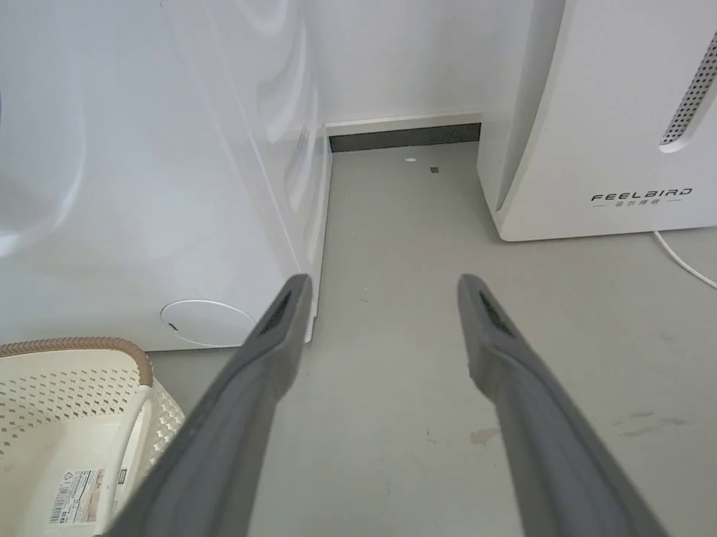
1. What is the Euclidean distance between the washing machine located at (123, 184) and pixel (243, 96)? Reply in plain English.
The straight-line distance between the washing machine located at (123, 184) and pixel (243, 96) is 12.2cm.
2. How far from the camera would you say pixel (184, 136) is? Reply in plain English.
The depth at pixel (184, 136) is 27.3cm.
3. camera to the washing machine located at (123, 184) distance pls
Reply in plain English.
The estimated depth of the washing machine located at (123, 184) from the camera is 30.6cm.
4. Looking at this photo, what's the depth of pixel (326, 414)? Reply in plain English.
From where the picture was taken, pixel (326, 414) is about 47.3cm away.
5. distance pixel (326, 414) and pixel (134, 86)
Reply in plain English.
Between pixel (326, 414) and pixel (134, 86), the distance is 39.6cm.
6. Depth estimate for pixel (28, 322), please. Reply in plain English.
The depth of pixel (28, 322) is 46.8cm.
